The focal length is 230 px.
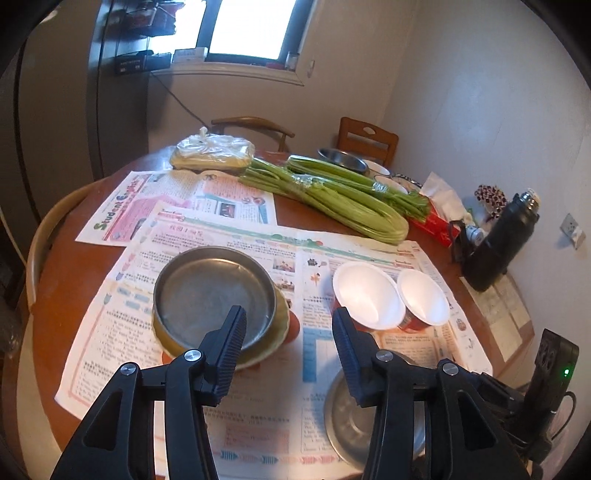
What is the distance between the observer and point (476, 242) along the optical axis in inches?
21.66

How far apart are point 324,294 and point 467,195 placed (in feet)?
3.153

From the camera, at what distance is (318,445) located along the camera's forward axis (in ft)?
0.575

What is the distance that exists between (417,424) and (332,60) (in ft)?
5.252

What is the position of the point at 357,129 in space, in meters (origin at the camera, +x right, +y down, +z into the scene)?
(0.391, -0.732, 1.168)

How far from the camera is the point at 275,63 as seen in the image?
1.006 meters

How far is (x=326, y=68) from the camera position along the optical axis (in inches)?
40.82

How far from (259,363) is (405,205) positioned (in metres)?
0.464

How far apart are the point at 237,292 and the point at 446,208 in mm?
590

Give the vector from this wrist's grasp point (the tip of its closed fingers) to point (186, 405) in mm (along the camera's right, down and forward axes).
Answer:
(-31, 11, -79)

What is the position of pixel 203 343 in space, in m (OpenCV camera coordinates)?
(-0.037, 0.038, 0.085)

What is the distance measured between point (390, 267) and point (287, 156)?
1.705 feet

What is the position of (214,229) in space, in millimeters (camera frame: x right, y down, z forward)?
(-133, -40, 373)

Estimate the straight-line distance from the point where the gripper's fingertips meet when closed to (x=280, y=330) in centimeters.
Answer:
10.8

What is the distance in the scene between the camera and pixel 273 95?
1122 millimetres

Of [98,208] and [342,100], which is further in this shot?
[342,100]

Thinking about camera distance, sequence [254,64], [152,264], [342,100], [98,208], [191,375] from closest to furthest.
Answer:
1. [191,375]
2. [152,264]
3. [98,208]
4. [254,64]
5. [342,100]

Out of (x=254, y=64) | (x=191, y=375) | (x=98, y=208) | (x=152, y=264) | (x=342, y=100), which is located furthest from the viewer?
(x=342, y=100)

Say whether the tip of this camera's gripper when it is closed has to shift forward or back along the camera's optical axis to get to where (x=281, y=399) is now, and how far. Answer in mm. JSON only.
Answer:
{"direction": "forward", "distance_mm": 78}

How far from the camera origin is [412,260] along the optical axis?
454 millimetres

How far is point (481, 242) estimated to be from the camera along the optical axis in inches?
17.05

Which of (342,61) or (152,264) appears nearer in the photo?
(152,264)

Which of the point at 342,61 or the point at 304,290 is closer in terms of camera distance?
the point at 304,290

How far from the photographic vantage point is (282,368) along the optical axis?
0.236 meters

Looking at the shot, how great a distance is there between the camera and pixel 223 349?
0.082 meters

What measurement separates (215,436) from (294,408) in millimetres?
90

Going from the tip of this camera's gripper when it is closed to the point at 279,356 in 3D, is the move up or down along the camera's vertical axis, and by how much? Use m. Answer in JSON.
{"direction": "down", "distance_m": 0.086}
